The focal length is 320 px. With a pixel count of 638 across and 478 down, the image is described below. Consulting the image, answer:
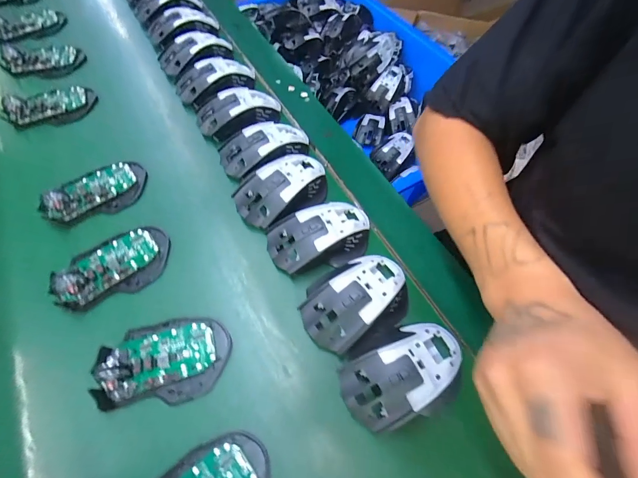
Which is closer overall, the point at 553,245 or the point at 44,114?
the point at 553,245

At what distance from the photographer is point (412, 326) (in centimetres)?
29.5

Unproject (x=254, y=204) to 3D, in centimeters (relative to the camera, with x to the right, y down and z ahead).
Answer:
(-7.1, -3.8, 35.1)

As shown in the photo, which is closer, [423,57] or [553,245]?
[553,245]

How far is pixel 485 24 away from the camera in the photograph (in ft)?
5.530

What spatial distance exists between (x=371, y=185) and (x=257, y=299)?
0.192 meters

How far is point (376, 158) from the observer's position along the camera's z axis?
0.690 m

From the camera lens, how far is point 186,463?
0.251 metres

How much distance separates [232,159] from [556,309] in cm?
34.7

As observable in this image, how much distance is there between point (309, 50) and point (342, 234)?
0.618 meters

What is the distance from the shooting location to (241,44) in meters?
0.531

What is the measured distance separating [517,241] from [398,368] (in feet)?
0.441

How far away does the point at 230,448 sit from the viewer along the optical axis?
0.836 feet

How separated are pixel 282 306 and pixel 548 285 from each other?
0.730 feet

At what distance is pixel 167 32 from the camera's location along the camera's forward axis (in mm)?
508

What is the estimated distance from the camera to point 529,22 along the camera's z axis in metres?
0.222

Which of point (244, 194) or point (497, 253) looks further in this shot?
point (244, 194)

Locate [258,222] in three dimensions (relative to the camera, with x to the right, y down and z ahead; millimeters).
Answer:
(-68, -19, 352)

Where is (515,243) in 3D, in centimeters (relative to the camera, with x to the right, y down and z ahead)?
(14.3, 0.3, 23.0)

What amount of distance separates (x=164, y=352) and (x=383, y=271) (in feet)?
0.730

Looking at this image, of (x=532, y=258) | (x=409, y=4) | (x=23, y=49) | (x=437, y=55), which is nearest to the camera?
(x=532, y=258)

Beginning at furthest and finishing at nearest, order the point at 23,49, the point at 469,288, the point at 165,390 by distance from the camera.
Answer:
the point at 23,49 → the point at 469,288 → the point at 165,390

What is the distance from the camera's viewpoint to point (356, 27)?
74.4 centimetres
